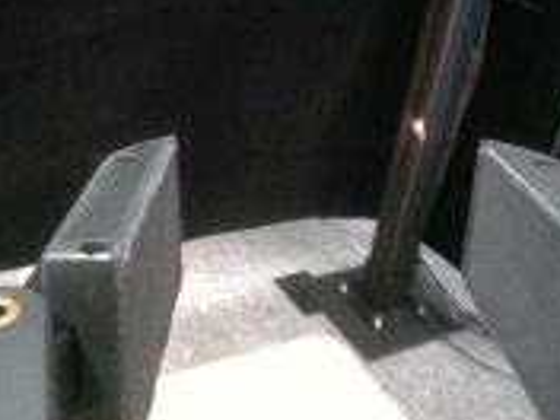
In the actual world, pixel (284, 310) is how far from pixel (287, 205)?
Straight line: 0.8 ft.
i need the depth for pixel (392, 354)
The camera is 5.3 ft from pixel (392, 354).
Are the camera and pixel (58, 122) separated by more than 6 ft? Return a boolean.
False
If I'm looking through this camera, how far away is pixel (278, 138)?
4.9 ft or so.
what is distance of pixel (287, 205) to the camera
Roughly 5.3 ft from the viewpoint.
